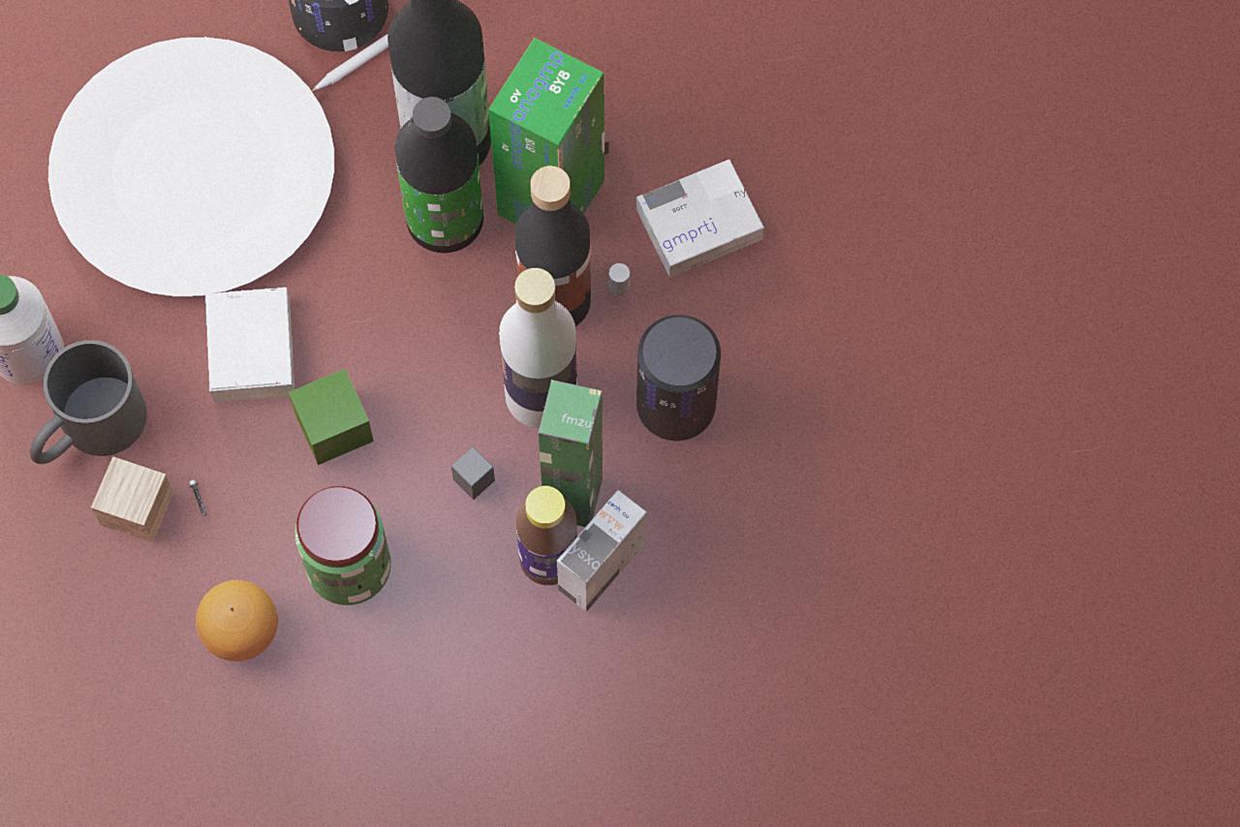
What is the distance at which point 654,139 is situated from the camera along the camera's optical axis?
8.114ft

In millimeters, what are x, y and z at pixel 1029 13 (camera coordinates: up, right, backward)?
(350, 358, -2517)

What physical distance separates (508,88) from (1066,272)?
0.513 m

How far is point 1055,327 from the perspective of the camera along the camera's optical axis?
2.414m

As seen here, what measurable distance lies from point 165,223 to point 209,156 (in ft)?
0.235

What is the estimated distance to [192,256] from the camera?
2.425 meters

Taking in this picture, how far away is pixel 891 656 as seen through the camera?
2315 millimetres

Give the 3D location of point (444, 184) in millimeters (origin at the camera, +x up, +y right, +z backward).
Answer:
(184, -141, -2308)

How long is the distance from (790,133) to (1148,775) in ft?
2.051

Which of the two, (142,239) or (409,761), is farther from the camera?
(142,239)

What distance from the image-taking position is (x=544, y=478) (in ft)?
7.410

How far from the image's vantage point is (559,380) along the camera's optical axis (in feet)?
7.515

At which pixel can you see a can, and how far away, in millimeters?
(677, 377), 2267 millimeters

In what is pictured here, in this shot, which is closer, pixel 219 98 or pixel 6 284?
pixel 6 284

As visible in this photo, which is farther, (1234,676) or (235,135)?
(235,135)

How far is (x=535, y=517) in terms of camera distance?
2211 millimetres

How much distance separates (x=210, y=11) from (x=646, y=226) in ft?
1.423

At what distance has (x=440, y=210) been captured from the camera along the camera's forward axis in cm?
235.4
